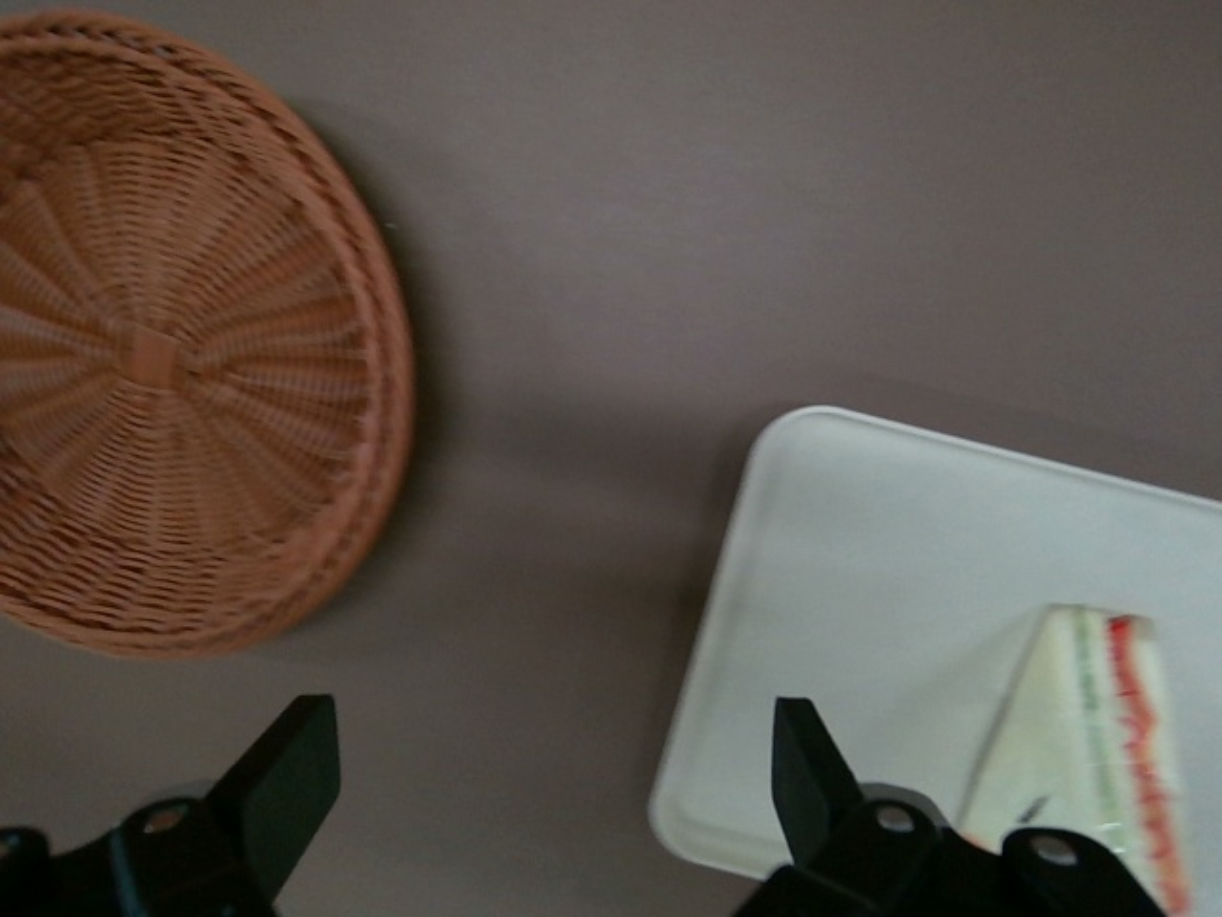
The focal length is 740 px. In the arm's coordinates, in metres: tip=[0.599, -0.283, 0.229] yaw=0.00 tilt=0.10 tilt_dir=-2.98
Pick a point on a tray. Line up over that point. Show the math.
Tray: pixel (898, 575)
Spot straight below the gripper: (631, 490)
Gap right in the picture ≈ 0.137 m
Gap up in the picture ≈ -0.044 m
Picture right, in the arm's axes = (cos(yaw), sin(yaw)) = (cos(0.00), sin(0.00)) = (1.000, 0.000)
Picture up, in the arm's axes = (-sin(yaw), cos(yaw)) = (0.000, 1.000)
Move = gap right × picture right + gap up × picture up = 0.137 × (1.000, 0.000) + (-0.044) × (0.000, 1.000) = (0.137, -0.044) m
Goal = tip + move = (0.599, -0.283) + (0.137, -0.044) = (0.736, -0.327) m
Distance to move = √(0.137² + (-0.044)²) = 0.144 m
Already lined up (within 0.02 m)? 0.144 ≥ 0.02, so no
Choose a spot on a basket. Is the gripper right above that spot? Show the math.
Basket: pixel (174, 344)
Spot straight below the gripper: (631, 490)
Gap right in the picture ≈ -0.232 m
Gap up in the picture ≈ 0.079 m
Picture right, in the arm's axes = (cos(yaw), sin(yaw)) = (cos(0.00), sin(0.00)) = (1.000, 0.000)
Picture up, in the arm's axes = (-sin(yaw), cos(yaw)) = (0.000, 1.000)
Move = gap right × picture right + gap up × picture up = -0.232 × (1.000, 0.000) + 0.079 × (0.000, 1.000) = (-0.232, 0.079) m
Goal = tip + move = (0.599, -0.283) + (-0.232, 0.079) = (0.367, -0.204) m
Distance to move = √((-0.232)² + 0.079²) = 0.245 m
Lined up (within 0.02 m)? 0.245 ≥ 0.02, so no
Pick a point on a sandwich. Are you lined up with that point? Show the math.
Sandwich: pixel (1079, 747)
Spot straight below the gripper: (631, 490)
Gap right in the picture ≈ 0.215 m
Gap up in the picture ≈ -0.115 m
Picture right, in the arm's axes = (cos(yaw), sin(yaw)) = (cos(0.00), sin(0.00)) = (1.000, 0.000)
Picture up, in the arm's axes = (-sin(yaw), cos(yaw)) = (0.000, 1.000)
Move = gap right × picture right + gap up × picture up = 0.215 × (1.000, 0.000) + (-0.115) × (0.000, 1.000) = (0.215, -0.115) m
Goal = tip + move = (0.599, -0.283) + (0.215, -0.115) = (0.814, -0.398) m
Distance to move = √(0.215² + (-0.115)²) = 0.244 m
Lined up (within 0.02 m)? 0.244 ≥ 0.02, so no
